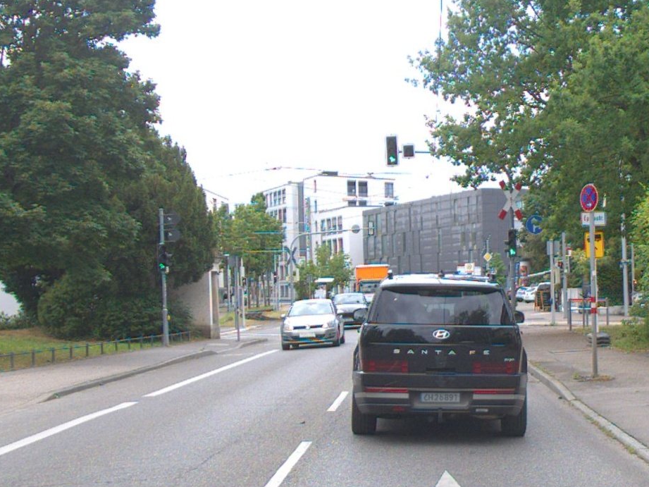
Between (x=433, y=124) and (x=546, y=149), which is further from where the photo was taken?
(x=433, y=124)

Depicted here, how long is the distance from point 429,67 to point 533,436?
2103 cm

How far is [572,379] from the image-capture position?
17.9 meters

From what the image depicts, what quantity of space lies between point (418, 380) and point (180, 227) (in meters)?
30.8

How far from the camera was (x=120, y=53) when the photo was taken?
32690 millimetres

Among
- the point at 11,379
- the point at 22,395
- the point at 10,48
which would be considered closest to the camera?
the point at 22,395

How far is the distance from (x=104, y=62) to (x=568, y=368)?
15.0m

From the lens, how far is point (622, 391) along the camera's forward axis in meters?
16.0

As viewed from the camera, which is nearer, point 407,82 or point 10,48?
point 10,48

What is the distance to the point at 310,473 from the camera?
9.83 metres

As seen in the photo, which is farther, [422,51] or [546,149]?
[422,51]

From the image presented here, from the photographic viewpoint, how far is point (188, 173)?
140 feet

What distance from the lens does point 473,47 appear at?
1230 inches

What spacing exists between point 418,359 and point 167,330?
1267 inches

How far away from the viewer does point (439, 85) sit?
31886 mm

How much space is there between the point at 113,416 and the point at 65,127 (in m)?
13.3

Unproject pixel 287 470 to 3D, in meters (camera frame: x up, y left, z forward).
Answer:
(-1.87, 0.31, 9.87)

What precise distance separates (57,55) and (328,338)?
11.6m

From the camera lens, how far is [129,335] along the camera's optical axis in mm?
41885

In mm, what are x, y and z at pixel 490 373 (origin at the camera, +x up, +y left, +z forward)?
(-1211, -1626, 11047)

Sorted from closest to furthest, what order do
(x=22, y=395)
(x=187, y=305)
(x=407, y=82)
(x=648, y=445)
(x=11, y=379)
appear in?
(x=648, y=445) → (x=22, y=395) → (x=11, y=379) → (x=407, y=82) → (x=187, y=305)

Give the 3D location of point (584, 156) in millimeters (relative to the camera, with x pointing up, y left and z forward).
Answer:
(2225, -6968, 30134)

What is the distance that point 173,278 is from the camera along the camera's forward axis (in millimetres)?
42629
